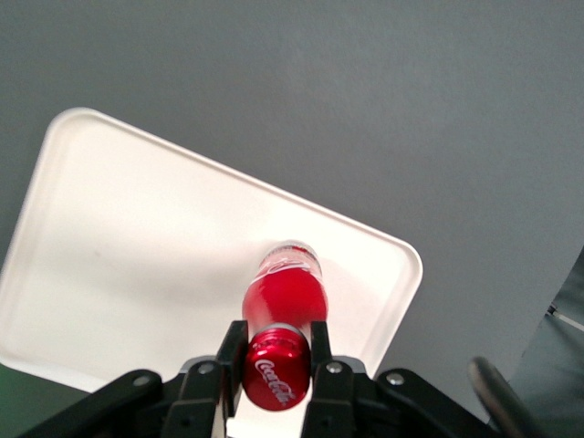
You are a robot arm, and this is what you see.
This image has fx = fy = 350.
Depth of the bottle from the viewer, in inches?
7.0 inches
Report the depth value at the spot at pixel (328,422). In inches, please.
3.1 inches
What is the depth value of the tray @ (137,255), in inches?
13.1 inches
